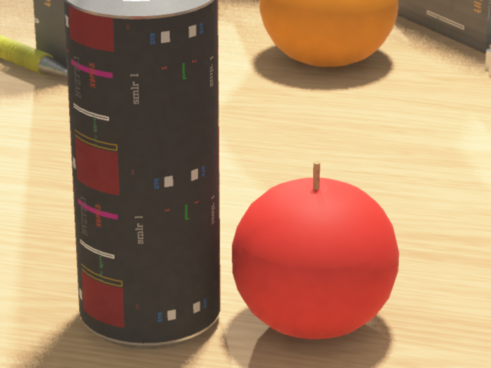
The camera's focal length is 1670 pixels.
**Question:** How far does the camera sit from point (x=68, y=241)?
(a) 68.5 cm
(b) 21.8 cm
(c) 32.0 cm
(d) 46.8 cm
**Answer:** (a) 68.5 cm

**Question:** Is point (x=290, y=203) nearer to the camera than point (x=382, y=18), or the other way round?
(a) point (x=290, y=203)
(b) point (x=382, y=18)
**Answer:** (a) point (x=290, y=203)

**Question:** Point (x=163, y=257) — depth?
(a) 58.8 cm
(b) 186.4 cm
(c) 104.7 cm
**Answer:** (a) 58.8 cm

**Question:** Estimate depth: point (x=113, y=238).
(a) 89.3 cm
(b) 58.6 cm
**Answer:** (b) 58.6 cm

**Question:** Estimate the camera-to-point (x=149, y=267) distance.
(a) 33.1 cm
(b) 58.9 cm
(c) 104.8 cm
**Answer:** (b) 58.9 cm

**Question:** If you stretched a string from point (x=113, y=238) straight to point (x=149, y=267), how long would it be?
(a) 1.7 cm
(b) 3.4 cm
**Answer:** (a) 1.7 cm

